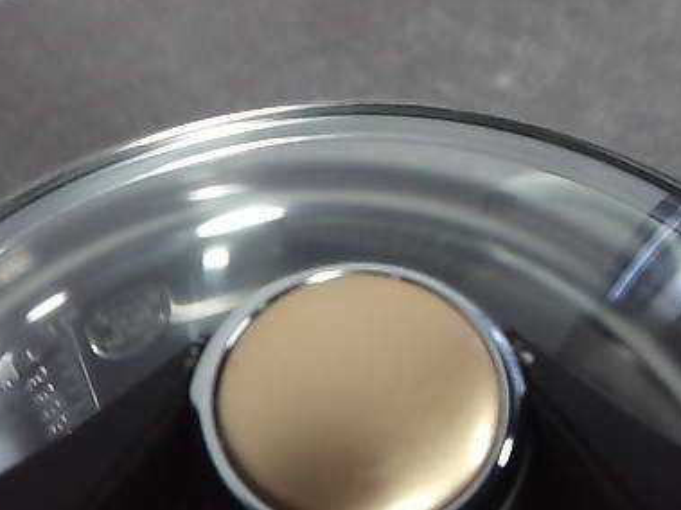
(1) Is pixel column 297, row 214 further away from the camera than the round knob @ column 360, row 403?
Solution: yes
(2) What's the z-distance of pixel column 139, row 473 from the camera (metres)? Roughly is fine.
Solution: approximately 0.10 m
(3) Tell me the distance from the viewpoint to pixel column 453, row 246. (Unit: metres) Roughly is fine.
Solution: approximately 0.18 m
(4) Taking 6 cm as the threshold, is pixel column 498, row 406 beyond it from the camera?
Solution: yes
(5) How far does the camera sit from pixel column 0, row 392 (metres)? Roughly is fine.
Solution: approximately 0.16 m
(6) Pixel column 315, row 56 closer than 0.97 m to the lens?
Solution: yes
